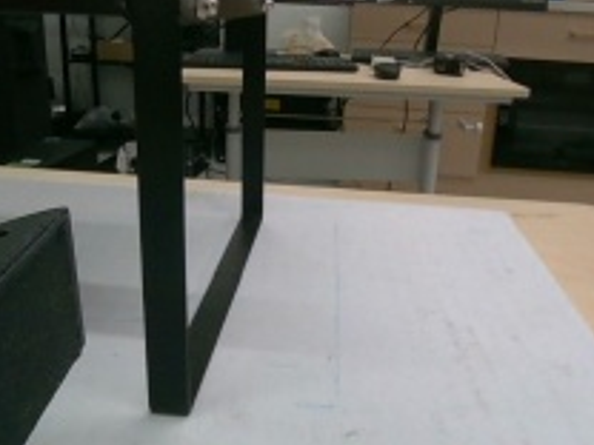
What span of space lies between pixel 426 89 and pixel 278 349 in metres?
1.16

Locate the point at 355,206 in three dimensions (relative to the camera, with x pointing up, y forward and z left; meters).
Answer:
(0.012, 0.456, -0.043)

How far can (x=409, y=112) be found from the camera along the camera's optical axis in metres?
2.34

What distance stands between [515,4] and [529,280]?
4.894 ft

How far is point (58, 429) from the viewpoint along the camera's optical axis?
0.717 ft

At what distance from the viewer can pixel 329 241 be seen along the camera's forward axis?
392 millimetres

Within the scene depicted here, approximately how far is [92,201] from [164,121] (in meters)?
0.27

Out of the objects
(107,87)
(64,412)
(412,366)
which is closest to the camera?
(64,412)

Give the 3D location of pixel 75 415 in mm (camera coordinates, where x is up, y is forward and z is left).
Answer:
(-69, 226, 79)

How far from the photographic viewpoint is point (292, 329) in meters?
0.29

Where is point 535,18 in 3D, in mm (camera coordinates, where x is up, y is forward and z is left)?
(794, 2356, -926)

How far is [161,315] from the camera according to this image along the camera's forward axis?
21.1 centimetres

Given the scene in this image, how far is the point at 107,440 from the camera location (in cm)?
21.5

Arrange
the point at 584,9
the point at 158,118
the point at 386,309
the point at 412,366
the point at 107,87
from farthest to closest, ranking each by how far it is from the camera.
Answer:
1. the point at 107,87
2. the point at 584,9
3. the point at 386,309
4. the point at 412,366
5. the point at 158,118

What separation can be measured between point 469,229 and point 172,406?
0.26 m

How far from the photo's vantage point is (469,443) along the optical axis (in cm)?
22.0

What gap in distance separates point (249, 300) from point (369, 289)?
0.06m

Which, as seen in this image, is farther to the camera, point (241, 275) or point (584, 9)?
point (584, 9)

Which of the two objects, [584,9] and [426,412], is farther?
[584,9]

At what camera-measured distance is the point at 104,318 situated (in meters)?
0.29

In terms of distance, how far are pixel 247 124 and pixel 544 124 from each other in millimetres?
2401

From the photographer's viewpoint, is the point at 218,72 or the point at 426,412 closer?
the point at 426,412

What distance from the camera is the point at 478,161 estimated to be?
2.56 m
